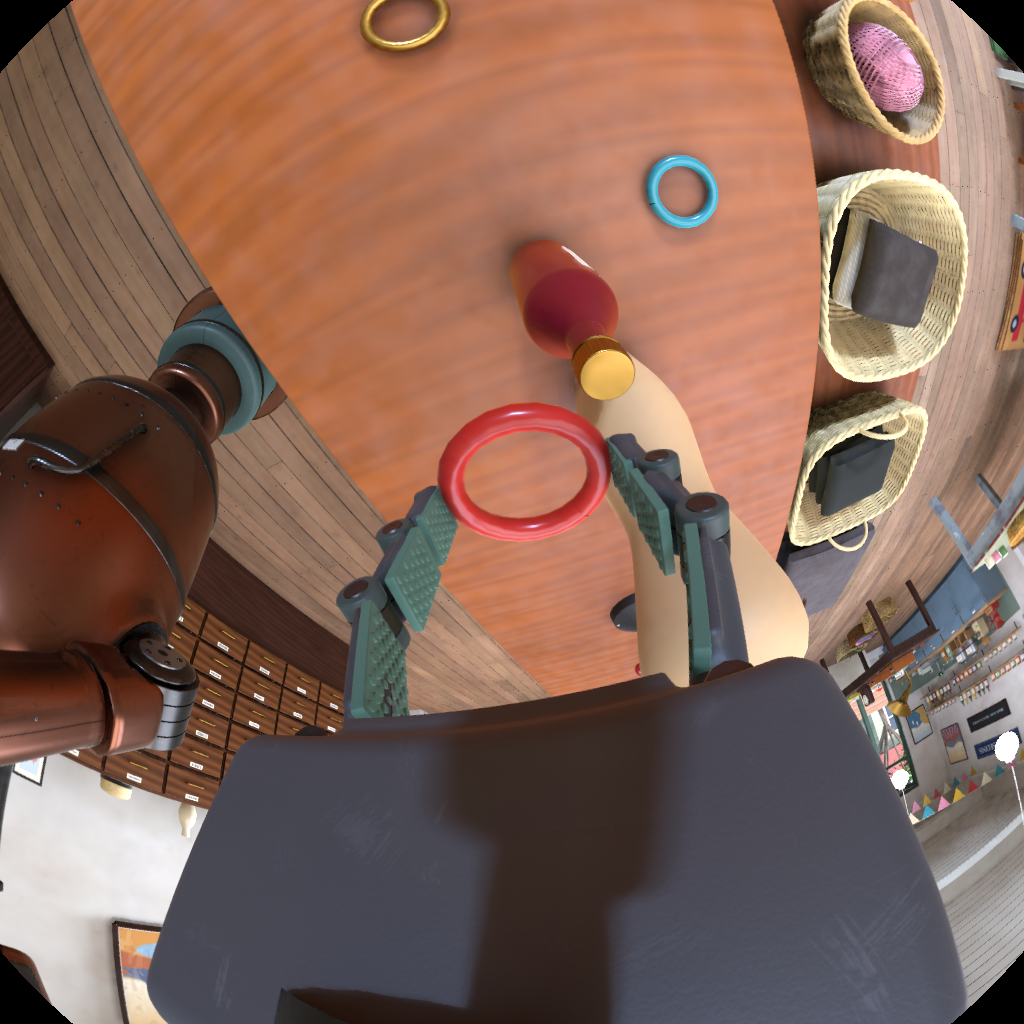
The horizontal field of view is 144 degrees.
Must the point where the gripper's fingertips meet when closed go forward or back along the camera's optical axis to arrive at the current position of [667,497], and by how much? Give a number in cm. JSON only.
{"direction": "back", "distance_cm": 5.3}

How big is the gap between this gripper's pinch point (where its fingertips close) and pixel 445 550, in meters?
0.041

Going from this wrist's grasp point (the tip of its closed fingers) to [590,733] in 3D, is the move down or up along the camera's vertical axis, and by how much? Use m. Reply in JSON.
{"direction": "down", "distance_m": 0.029}

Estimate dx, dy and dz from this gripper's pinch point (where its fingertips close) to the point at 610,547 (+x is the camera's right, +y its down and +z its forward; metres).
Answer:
(0.164, 0.066, 0.518)

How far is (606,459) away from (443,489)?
72 mm

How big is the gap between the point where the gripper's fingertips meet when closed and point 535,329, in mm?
141

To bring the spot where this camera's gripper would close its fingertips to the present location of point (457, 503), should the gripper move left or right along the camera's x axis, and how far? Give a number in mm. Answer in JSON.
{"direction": "left", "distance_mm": 32}

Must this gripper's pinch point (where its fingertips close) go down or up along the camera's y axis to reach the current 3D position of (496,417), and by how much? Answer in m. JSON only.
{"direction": "up", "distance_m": 0.032}

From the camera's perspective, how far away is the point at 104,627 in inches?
10.27

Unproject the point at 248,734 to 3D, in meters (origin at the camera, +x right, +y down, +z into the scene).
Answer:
(-1.432, 1.209, 1.653)

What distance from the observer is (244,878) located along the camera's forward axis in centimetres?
2.8

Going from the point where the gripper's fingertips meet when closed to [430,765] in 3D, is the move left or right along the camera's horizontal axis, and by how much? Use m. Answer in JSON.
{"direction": "left", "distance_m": 0.017}

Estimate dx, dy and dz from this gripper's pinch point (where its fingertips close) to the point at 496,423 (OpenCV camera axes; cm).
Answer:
(-1.3, -3.0, -1.6)

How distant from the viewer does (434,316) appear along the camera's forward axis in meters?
0.385

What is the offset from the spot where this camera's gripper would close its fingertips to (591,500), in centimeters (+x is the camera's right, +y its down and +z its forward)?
(3.0, -0.1, 1.8)

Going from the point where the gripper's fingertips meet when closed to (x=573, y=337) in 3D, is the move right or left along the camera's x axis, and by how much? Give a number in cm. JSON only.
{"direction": "right", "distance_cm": 2.8}

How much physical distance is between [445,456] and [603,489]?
73 millimetres

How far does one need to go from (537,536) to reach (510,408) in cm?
7.3

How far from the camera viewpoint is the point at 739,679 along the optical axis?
0.040 meters

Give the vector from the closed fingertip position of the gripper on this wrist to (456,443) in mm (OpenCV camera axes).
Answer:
(-29, -23, -9)
